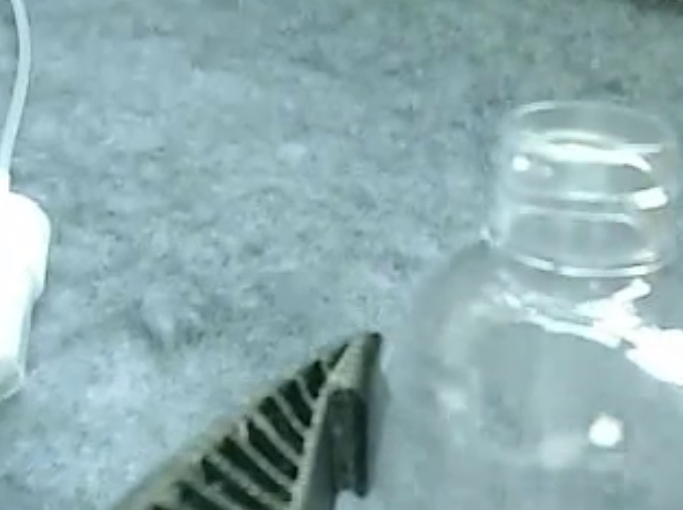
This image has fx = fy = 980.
Given the spot at pixel (x=110, y=173) and the spot at pixel (x=603, y=347), the farther one from the lens is the spot at pixel (x=110, y=173).
Given the spot at pixel (x=116, y=264) and the spot at pixel (x=354, y=22), the farther one from the lens is the spot at pixel (x=354, y=22).
Seen from the camera, the spot at pixel (x=376, y=247) lies at a depth of 9.7 inches.
